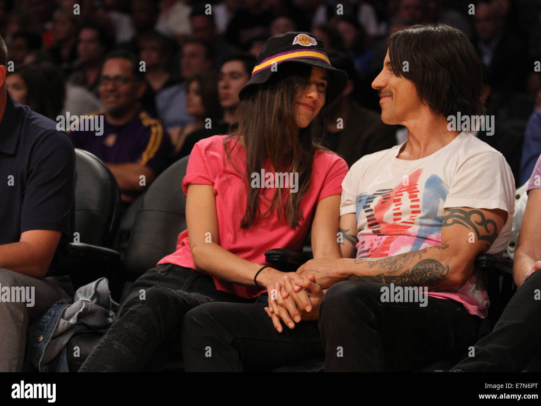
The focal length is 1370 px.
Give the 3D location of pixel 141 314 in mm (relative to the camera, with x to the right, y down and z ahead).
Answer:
(-343, 297, 3644)

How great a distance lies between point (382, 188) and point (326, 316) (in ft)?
3.29

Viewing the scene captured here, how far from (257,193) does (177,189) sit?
0.69 metres

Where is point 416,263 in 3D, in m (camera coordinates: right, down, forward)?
(0.41, 0.17, 3.82)

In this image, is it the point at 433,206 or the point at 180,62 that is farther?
the point at 180,62

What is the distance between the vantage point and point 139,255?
4881 mm

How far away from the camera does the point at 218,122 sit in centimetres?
753

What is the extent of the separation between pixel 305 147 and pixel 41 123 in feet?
2.94

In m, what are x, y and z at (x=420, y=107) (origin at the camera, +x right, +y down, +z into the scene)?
(0.47, -0.30, 4.34)

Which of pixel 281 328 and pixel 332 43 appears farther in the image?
pixel 332 43

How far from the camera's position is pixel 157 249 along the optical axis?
192 inches

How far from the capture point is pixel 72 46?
1164 cm

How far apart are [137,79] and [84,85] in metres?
2.56

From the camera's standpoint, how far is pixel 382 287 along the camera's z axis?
3587mm

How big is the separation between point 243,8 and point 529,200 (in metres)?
7.44

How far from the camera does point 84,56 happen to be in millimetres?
10831

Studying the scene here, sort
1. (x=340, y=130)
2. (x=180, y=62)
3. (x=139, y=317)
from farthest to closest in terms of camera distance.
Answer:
1. (x=180, y=62)
2. (x=340, y=130)
3. (x=139, y=317)

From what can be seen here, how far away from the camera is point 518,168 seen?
7.09m

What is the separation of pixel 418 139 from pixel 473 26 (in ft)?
21.0

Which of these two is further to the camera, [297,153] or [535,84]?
[535,84]

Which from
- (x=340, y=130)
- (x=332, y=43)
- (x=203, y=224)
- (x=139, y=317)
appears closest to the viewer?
(x=139, y=317)

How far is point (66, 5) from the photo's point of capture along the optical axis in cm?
1255

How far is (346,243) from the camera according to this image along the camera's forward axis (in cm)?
450
